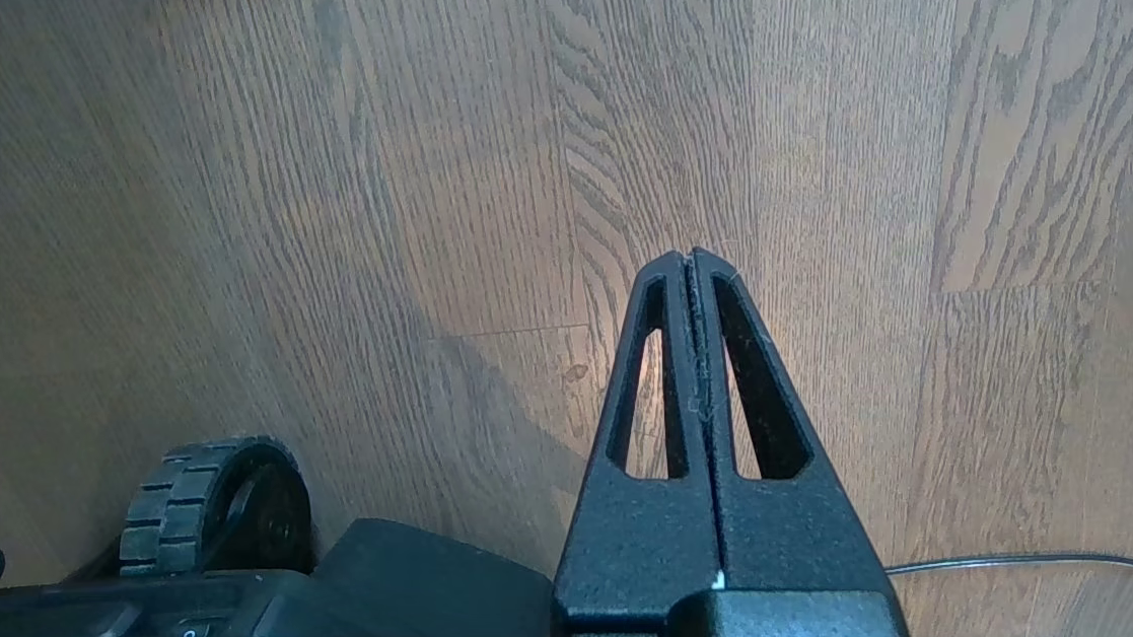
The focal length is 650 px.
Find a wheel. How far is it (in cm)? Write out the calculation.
Location: (218, 515)
Edges: (129, 507), (308, 503)
Size in the image = sqrt((308 - 129)^2 + (507 - 503)^2) = 179 px
Real size ≈ 12.4 cm
Depth = focal length * real size / size in the image = 650 * 12.4 / 179 = 45.0 cm
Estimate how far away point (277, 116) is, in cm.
43.2
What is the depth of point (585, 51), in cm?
41.4
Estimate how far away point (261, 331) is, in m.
0.50
